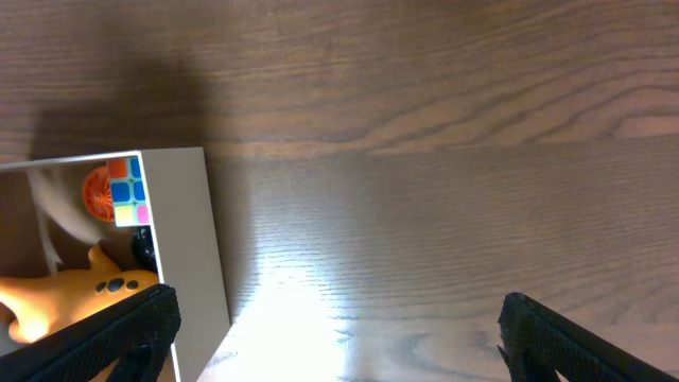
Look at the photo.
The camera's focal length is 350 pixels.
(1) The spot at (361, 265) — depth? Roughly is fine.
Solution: 13 inches
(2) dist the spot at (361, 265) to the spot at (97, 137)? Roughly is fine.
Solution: 11 inches
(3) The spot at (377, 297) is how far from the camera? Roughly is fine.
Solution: 13 inches
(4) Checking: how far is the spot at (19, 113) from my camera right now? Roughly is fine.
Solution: 13 inches
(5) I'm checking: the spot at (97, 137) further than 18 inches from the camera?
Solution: No
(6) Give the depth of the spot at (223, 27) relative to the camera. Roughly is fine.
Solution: 12 inches
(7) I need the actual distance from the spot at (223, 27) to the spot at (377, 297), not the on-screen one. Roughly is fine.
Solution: 12 inches
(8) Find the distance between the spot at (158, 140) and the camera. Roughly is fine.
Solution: 13 inches
